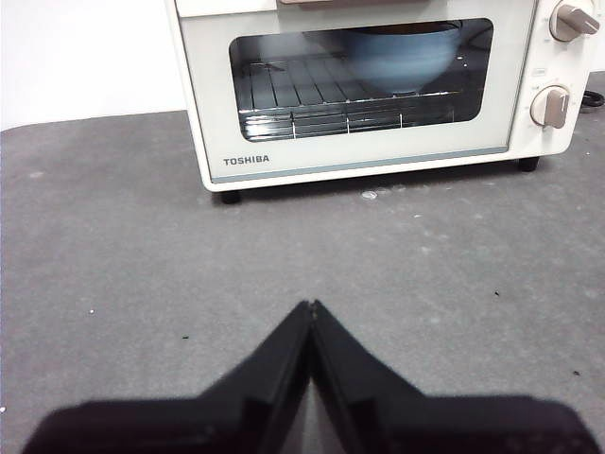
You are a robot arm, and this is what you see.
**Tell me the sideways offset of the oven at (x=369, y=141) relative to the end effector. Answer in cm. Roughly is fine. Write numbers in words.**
five centimetres to the right

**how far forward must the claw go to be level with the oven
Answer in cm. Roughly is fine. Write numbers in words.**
twenty-nine centimetres

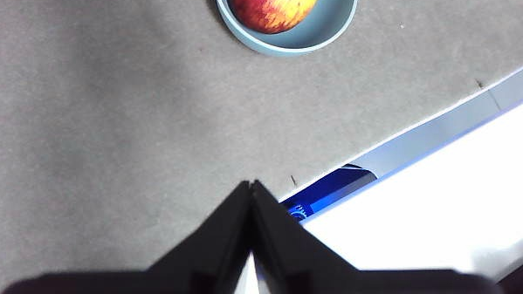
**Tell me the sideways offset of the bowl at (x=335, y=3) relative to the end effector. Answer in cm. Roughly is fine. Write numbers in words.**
seven centimetres to the right

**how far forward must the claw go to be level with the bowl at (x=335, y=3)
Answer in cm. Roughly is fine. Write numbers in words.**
twenty-four centimetres

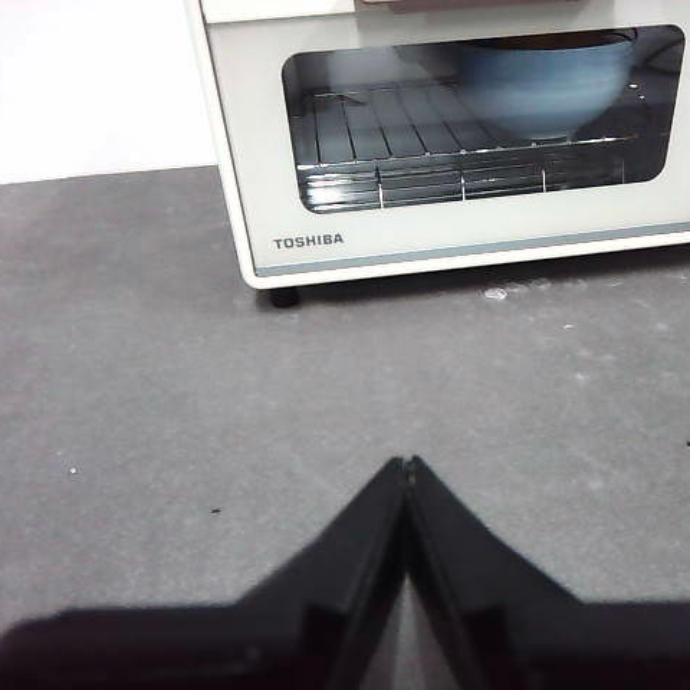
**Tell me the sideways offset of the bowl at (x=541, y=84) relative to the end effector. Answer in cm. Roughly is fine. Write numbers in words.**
seven centimetres to the right

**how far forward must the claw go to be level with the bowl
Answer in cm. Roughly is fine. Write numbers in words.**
twenty-eight centimetres

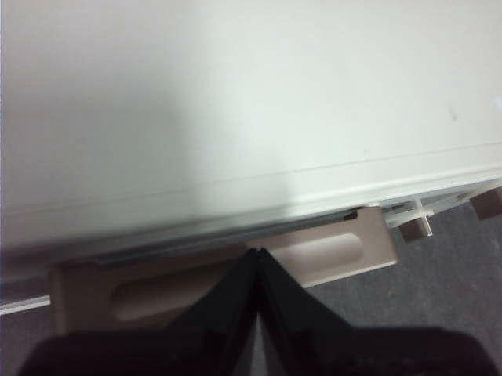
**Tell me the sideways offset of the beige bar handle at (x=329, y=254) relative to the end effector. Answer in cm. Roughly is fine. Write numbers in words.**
three centimetres to the right

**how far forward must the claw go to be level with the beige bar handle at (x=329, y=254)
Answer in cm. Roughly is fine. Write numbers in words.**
two centimetres

